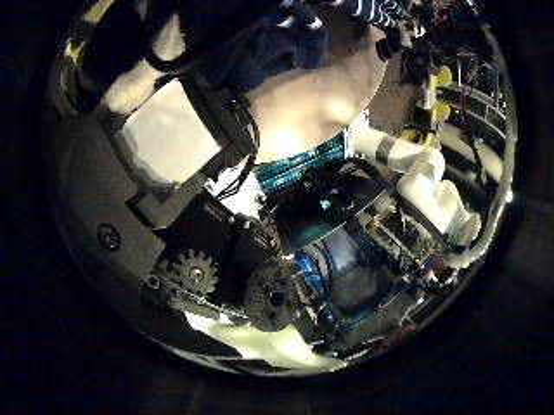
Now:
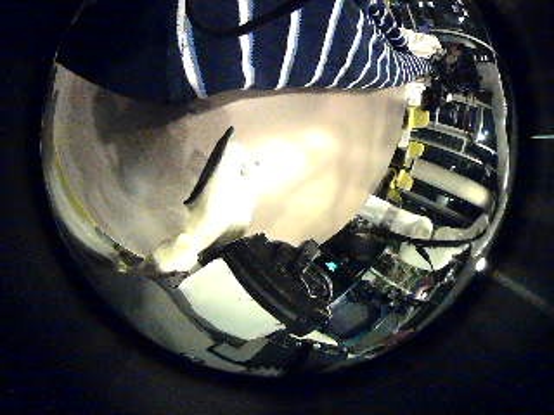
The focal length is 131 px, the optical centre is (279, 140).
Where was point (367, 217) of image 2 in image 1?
[361, 148]
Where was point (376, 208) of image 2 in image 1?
[369, 137]
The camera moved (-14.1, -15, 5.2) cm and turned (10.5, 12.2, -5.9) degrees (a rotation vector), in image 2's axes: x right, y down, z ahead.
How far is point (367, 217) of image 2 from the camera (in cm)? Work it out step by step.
Same point in image 1: (361, 148)
Lens distortion: too large to triangulate
Depth ≈ 36.7 cm
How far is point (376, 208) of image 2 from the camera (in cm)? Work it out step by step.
Same point in image 1: (369, 137)
Lens distortion: too large to triangulate
Depth ≈ 35.4 cm
